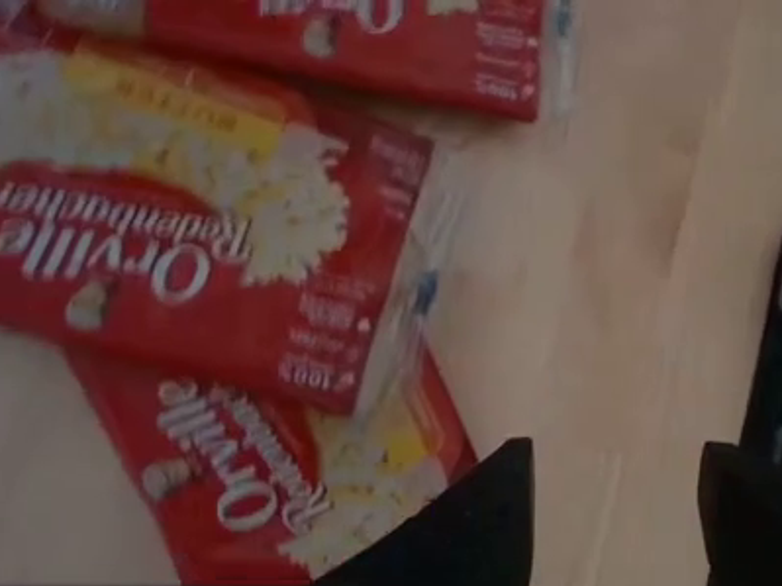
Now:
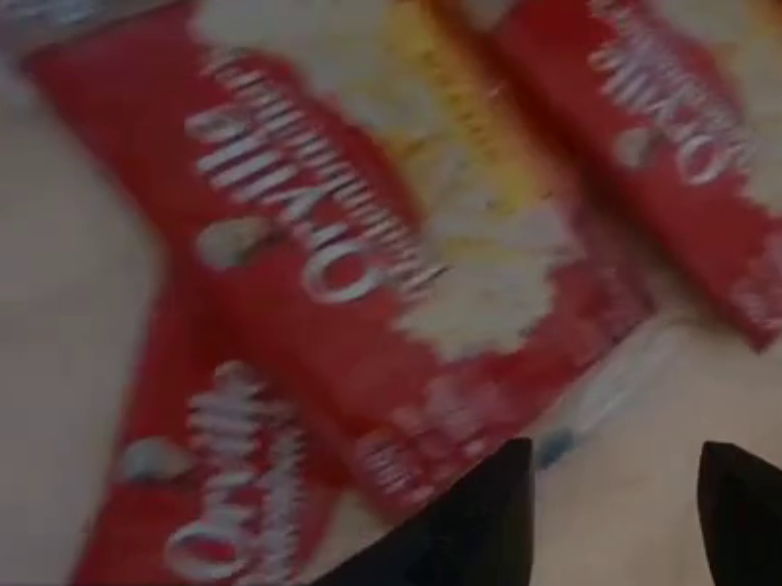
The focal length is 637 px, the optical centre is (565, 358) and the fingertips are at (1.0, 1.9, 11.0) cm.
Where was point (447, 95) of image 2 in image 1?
[157, 104]
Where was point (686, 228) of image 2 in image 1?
[409, 69]
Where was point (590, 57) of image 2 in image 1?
out of view
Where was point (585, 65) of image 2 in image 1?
[233, 1]
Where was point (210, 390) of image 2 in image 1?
[166, 409]
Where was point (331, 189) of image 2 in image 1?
[127, 225]
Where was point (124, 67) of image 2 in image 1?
out of view
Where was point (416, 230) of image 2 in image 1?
[208, 213]
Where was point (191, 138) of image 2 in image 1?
[4, 258]
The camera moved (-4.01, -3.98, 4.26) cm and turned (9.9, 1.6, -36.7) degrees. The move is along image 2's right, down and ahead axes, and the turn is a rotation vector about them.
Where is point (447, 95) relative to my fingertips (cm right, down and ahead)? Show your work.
Match in image 1: (157, 104)
Lens distortion: small
Corrected for the turn = (157, 104) rotated by (-9.9, -1.6, 36.7) degrees = (353, 34)
Parallax in x = 353 - 447 = -94 px
Pixels from centre = 353 - 565 = -212 px
Depth = (focal length * move right - pixels from centre * move ahead) / parallax = (637 * (-4.01) - (-212) * 4.26) / (-94) = (-2554.37 - (-903.12)) / (-94) = -1651.25 / (-94) = 17.6 cm
Right of the camera = (x - centre x) * depth / focal length = (447 - 565) * 17.6 / 637 = -3.3 cm
Down from the camera = (y - centre y) * depth / focal length = (95 - 358) * 17.6 / 637 = -7.3 cm
From the fingertips = (right, down, depth) - fingertips = (-3.3, -7.3, 17.6) - (1.0, 1.9, 11.0) = (-4.3, -9.2, 6.6) cm
Would the fingertips close on that exact spot? no
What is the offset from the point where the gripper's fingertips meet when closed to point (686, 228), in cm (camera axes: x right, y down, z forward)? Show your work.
Match in image 1: (409, 69)
Lens distortion: small
Corrected for the turn = (409, 69) rotated by (-9.9, -1.6, 36.7) degrees = (561, 148)
Parallax in x = 561 - 686 = -125 px
Pixels from centre = 561 - 565 = -4 px
Depth = (focal length * move right - pixels from centre * move ahead) / parallax = (637 * (-4.01) - (-4) * 4.26) / (-125) = (-2554.37 - (-17.04)) / (-125) = -2537.33 / (-125) = 20.3 cm
Right of the camera = (x - centre x) * depth / focal length = (686 - 565) * 20.3 / 637 = 3.9 cm
Down from the camera = (y - centre y) * depth / focal length = (228 - 358) * 20.3 / 637 = -4.1 cm
From the fingertips = (right, down, depth) - fingertips = (3.9, -4.1, 20.3) - (1.0, 1.9, 11.0) = (2.9, -6.0, 9.3) cm
Would the fingertips close on that exact spot? no
